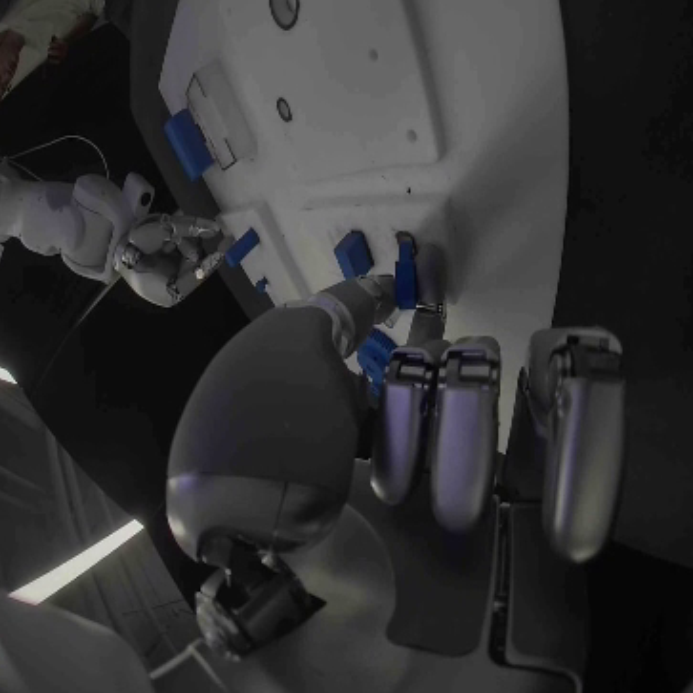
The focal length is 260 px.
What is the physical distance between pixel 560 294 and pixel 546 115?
0.071 metres

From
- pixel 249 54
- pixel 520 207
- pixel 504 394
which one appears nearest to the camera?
pixel 520 207

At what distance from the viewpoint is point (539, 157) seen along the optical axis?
0.067 meters

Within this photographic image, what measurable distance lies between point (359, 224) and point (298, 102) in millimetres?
67

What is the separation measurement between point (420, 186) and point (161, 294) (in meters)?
0.324

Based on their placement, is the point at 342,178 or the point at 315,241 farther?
the point at 315,241

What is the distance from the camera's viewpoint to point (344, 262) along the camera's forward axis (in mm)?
152

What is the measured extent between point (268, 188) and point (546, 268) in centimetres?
21.2

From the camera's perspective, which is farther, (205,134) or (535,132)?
(205,134)

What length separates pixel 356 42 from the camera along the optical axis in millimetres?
74

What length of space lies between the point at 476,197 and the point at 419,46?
0.056m

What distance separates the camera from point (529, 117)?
0.061 metres

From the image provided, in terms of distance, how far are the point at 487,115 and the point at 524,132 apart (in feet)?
0.048

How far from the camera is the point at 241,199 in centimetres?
25.4

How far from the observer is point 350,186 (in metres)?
0.142

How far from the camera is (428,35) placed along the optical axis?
0.063 metres

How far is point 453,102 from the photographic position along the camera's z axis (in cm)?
7.6

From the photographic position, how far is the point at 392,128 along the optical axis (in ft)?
0.301

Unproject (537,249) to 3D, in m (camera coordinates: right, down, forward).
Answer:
(0.083, -0.033, 0.090)

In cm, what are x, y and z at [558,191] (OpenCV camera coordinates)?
(8.0, -4.5, 6.9)

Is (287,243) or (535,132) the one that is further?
(287,243)

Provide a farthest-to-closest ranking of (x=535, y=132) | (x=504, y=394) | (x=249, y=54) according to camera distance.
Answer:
(x=504, y=394) → (x=249, y=54) → (x=535, y=132)

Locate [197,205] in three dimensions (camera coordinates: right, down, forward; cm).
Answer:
(-27.7, -20.0, 40.0)
